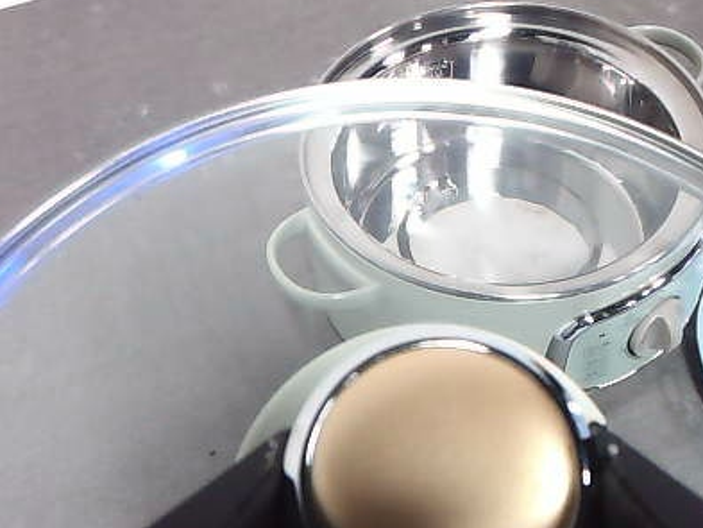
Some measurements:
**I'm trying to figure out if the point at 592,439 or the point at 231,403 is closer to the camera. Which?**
the point at 592,439

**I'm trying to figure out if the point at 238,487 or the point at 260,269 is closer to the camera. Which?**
the point at 238,487

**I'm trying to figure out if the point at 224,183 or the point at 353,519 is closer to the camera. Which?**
the point at 353,519

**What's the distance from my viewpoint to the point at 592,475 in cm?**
11.1 centimetres from the camera.

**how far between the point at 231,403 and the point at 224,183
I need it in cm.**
Around 19.5 centimetres.

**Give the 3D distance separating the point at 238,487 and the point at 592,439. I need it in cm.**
Roughly 5.1 centimetres.

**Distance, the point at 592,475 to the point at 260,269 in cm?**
Around 48.7 centimetres.

